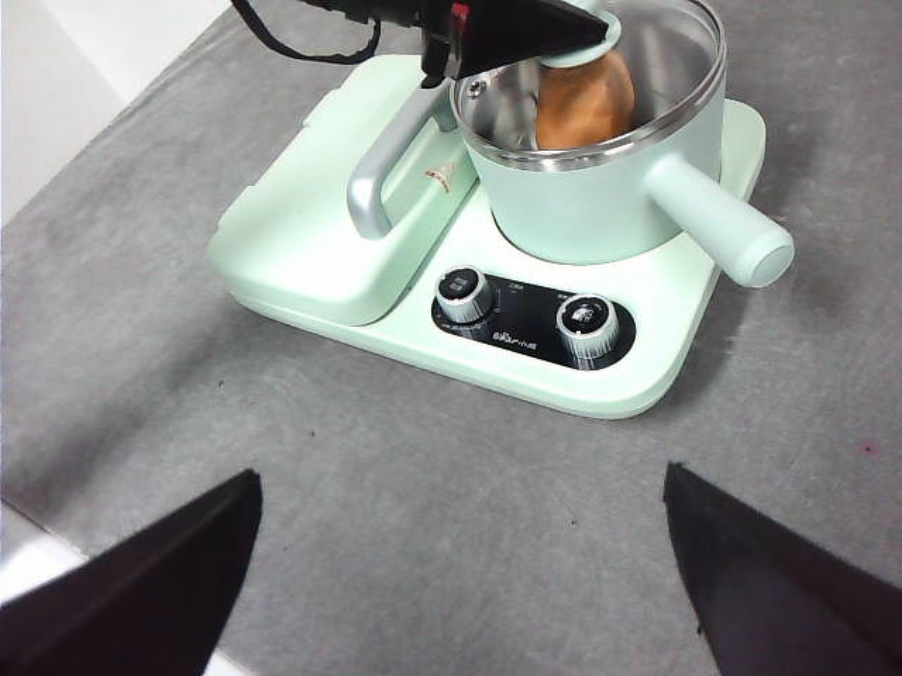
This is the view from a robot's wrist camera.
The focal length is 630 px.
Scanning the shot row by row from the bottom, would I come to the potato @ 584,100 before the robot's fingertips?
no

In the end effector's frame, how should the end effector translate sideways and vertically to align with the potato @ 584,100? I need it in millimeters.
right: 69 millimeters, then up: 66 millimeters

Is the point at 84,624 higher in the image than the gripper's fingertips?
no

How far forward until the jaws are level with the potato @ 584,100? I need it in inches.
11.2 inches

